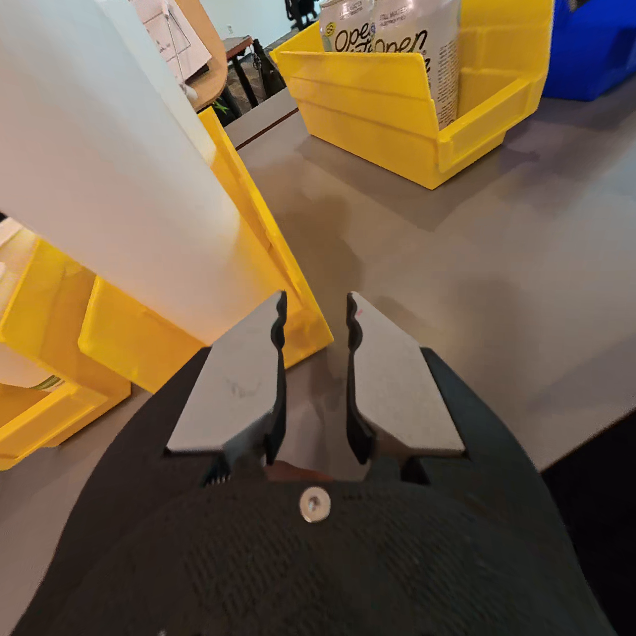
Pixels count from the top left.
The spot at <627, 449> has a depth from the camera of 6 inches.
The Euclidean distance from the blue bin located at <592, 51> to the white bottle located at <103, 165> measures 14 inches.
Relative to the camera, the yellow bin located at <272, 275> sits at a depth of 6 inches.
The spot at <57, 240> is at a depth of 4 inches.
